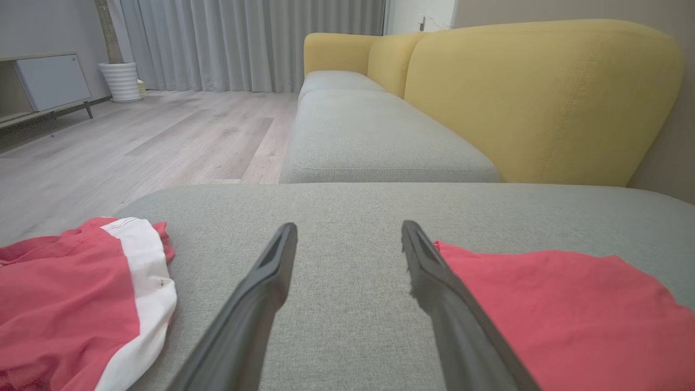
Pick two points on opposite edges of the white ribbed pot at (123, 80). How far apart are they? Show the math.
True size ≈ 28.3 cm
Edges: (107, 84), (137, 78)
Size in the image = √((137 − 107)² + (84 − 78)²) = 31 px
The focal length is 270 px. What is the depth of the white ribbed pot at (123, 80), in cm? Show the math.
Distance = focal length × true size ÷ size in the image = 270 × 28.3 ÷ 31 = 246.5 cm
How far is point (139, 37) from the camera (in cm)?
302.5
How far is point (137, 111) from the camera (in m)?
2.341
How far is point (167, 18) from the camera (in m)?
2.966
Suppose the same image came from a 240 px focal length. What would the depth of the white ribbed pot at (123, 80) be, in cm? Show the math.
Distance = focal length × true size ÷ size in the image = 240 × 28.3 ÷ 31 = 219.1 cm
